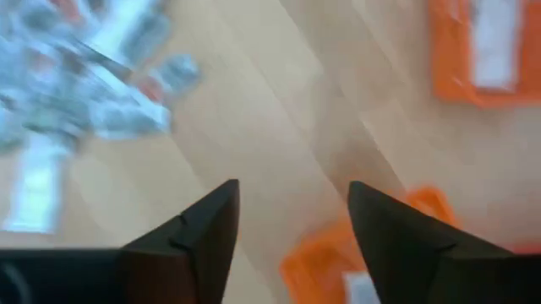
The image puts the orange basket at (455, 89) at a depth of 21.3 cm.
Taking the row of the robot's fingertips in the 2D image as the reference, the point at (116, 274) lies below it.
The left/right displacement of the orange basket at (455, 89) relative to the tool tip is 13.4 cm to the right.
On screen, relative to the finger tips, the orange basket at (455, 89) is higher.
